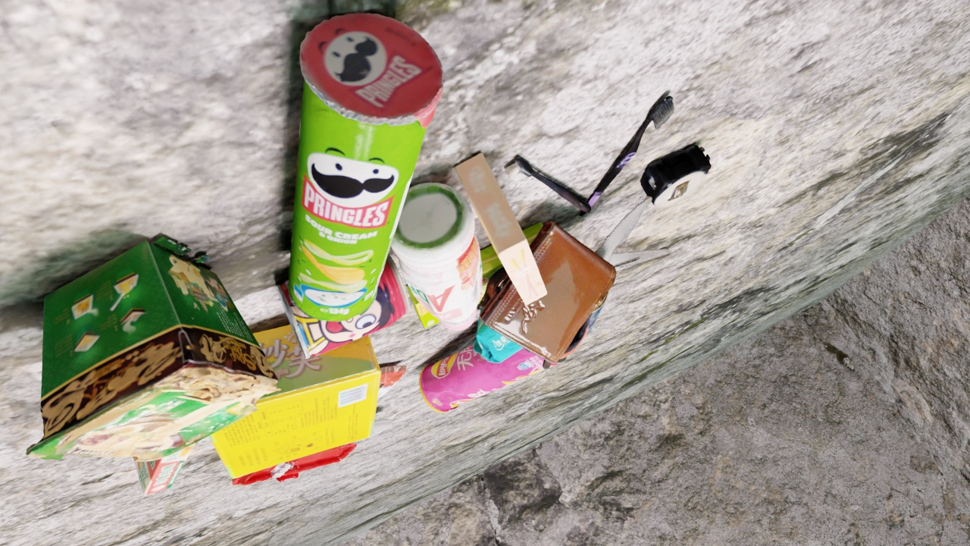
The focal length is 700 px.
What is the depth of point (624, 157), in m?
0.668
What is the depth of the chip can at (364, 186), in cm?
44.0
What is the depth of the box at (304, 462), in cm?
100.8
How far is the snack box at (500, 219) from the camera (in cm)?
59.6
